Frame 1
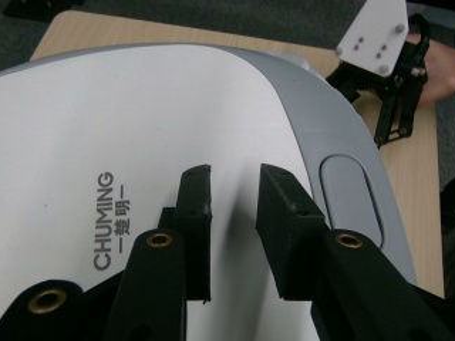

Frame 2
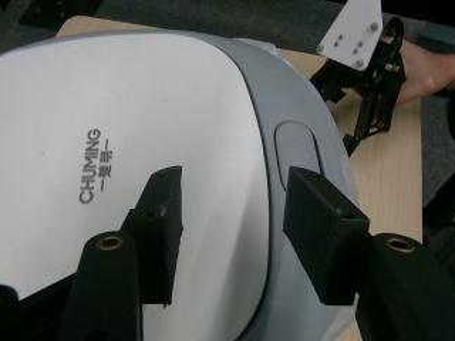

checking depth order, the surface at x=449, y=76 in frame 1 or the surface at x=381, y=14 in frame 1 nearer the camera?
The surface at x=381, y=14 in frame 1 is closest.
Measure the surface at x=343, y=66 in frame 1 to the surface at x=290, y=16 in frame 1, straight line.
Close to 120.7cm.
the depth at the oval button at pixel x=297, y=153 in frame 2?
That's 14.8cm.
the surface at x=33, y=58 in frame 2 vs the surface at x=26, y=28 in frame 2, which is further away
Probably the surface at x=26, y=28 in frame 2.
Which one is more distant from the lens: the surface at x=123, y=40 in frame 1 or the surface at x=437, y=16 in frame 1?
The farther one is the surface at x=437, y=16 in frame 1.
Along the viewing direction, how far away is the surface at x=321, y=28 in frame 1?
Roughly 135.6cm from the viewpoint.
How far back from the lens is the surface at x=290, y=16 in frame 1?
It's 138.5cm away.
